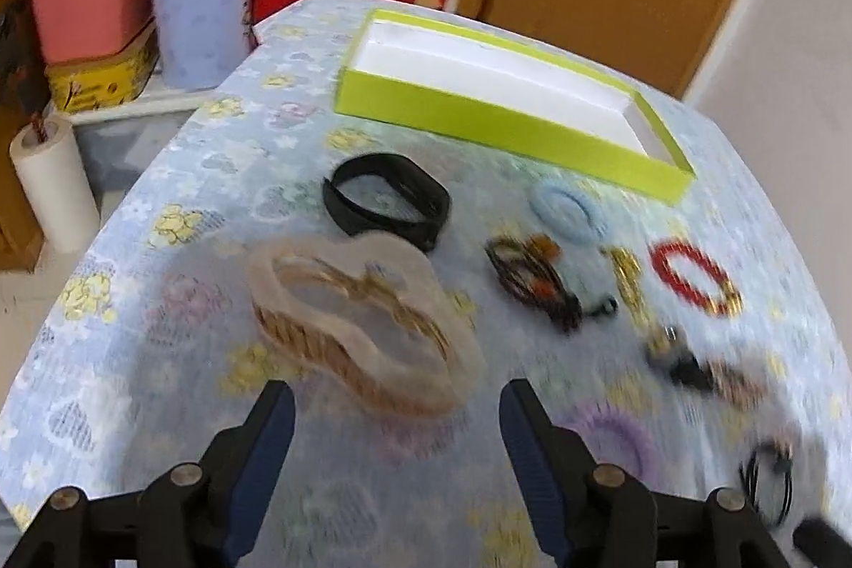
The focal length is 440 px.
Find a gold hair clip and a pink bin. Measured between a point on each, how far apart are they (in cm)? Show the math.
Gold hair clip: at (375, 268), depth ≈ 15.6 cm
Pink bin: at (89, 1), depth ≈ 50.0 cm
Difference across the image ≈ 68.9 cm
Depth difference = 50.0 − 15.6 = 34.4 cm
Total distance = √(difference across the image² + depth difference²) = √(68.9² + 34.4²) = 77.0 cm
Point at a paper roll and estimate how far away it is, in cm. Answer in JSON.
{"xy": [50, 168], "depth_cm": 58.0}
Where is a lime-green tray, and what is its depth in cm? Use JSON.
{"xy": [363, 94], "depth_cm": 26.5}
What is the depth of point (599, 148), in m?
0.274
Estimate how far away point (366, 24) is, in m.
0.324
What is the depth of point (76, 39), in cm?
54.6
